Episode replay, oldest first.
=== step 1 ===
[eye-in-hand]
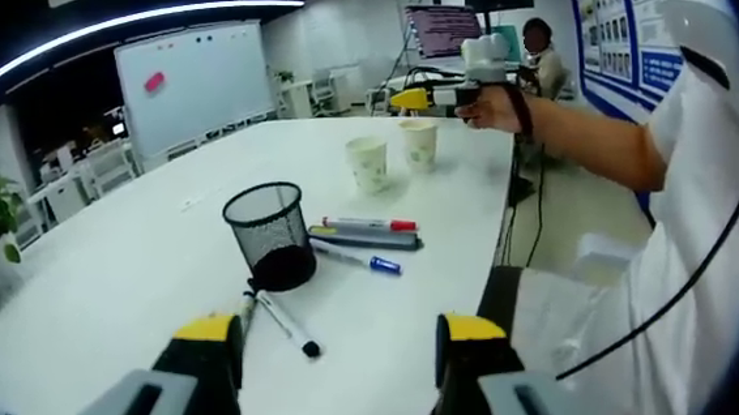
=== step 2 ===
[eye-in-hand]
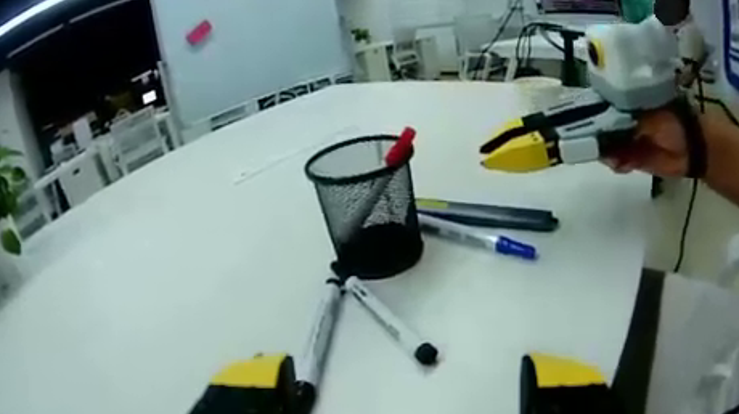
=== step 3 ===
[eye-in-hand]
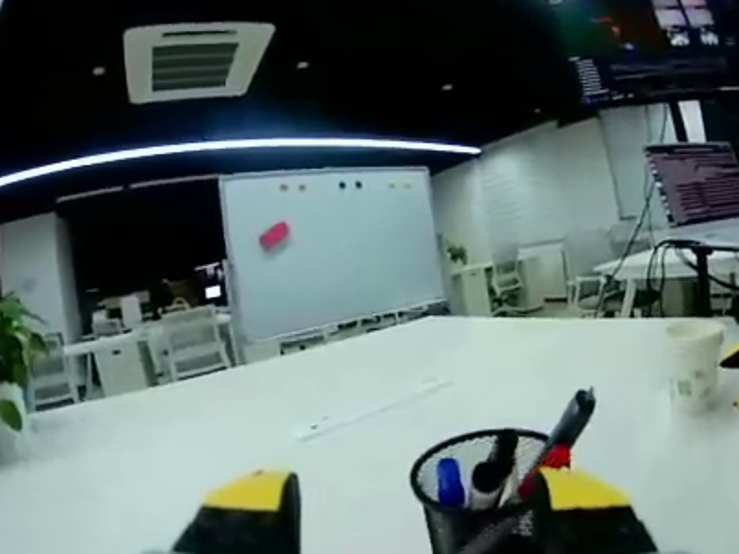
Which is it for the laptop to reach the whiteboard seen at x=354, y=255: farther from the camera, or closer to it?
Farther.
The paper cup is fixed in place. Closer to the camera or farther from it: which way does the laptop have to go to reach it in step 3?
Closer.
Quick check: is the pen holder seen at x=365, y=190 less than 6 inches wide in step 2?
Yes.
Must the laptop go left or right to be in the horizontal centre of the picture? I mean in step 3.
Left.
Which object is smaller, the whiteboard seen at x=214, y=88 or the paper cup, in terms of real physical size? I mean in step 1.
The paper cup.
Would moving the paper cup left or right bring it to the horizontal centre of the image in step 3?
Left.
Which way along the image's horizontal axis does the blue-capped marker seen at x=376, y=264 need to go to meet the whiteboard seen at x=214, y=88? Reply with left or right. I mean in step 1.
Left.
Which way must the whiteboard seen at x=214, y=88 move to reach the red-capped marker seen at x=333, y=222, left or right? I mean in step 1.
Right.
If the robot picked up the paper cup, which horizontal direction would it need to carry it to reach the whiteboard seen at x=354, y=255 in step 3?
Left.
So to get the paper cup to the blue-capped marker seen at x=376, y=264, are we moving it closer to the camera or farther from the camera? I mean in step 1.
Closer.
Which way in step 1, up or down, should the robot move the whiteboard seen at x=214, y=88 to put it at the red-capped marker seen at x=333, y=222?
Down.
